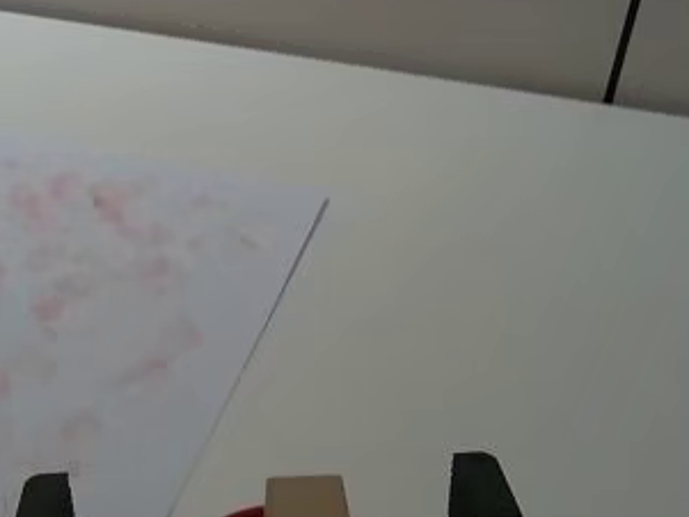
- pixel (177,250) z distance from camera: 33.3 centimeters
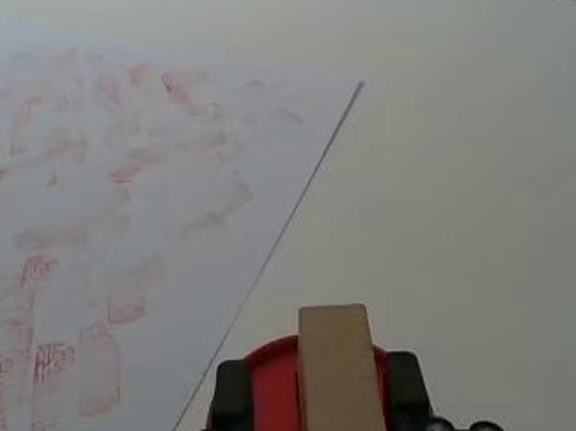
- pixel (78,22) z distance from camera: 38.9 centimeters
